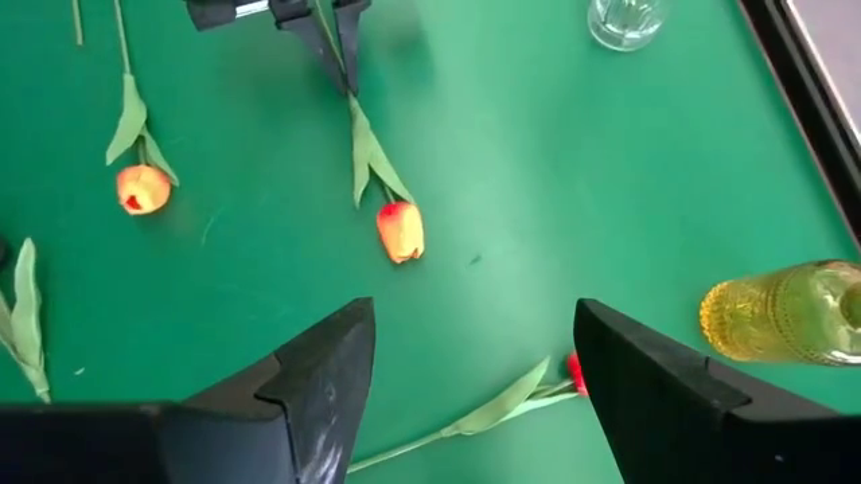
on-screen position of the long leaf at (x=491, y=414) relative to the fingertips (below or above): Below.
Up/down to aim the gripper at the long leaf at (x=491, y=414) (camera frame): Down.
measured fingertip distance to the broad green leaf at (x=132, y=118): 398 millimeters.
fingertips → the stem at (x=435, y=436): 257 millimeters.
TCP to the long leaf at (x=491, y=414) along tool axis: 166 millimeters.
